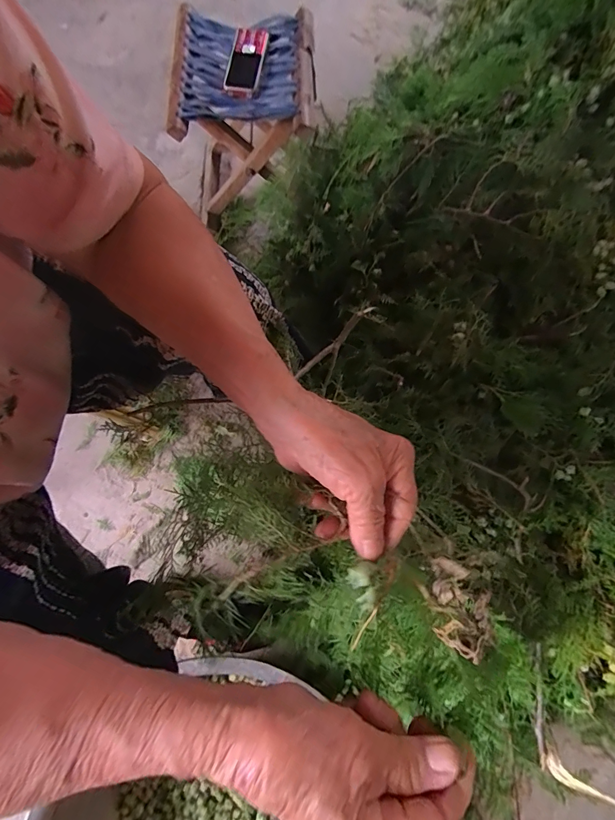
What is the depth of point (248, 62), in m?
0.643
